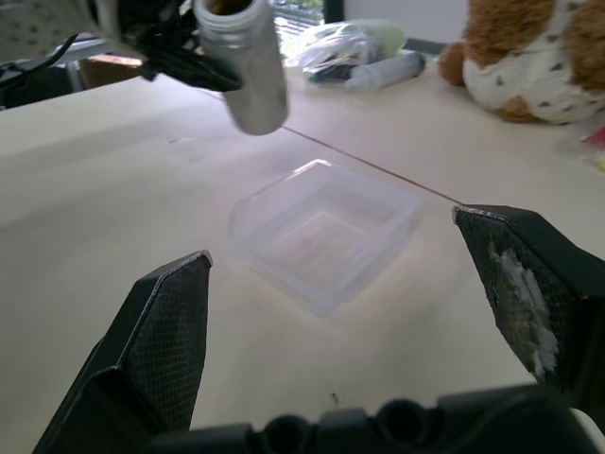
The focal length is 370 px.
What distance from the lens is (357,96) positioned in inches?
21.10

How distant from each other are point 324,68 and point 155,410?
584 millimetres

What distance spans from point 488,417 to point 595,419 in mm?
27

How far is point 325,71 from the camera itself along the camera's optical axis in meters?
0.577

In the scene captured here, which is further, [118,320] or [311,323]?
[311,323]

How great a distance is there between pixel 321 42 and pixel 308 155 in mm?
280

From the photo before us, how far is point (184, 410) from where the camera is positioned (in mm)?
71

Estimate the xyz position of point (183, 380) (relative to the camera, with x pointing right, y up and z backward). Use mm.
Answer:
(-23, -31, -74)

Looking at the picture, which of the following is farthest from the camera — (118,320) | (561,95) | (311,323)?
(561,95)

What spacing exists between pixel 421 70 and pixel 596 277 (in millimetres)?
622

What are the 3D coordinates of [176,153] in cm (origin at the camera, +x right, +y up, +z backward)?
(-14.0, 8.3, -42.9)

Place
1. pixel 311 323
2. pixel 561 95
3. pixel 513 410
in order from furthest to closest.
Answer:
1. pixel 561 95
2. pixel 311 323
3. pixel 513 410

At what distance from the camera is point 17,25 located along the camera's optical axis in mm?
257

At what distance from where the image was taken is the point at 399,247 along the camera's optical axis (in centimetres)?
27.5

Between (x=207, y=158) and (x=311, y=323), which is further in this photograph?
(x=207, y=158)

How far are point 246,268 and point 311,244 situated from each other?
0.054m

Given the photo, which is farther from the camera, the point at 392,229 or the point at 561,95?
the point at 561,95

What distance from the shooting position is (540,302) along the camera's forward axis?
0.066 m

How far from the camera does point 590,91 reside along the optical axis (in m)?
0.371

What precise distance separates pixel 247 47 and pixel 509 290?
0.761 feet

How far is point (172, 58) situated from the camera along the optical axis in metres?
0.251

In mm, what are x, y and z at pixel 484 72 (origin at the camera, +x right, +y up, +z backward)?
(218, 178, -427)

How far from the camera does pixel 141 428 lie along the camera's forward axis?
0.207ft
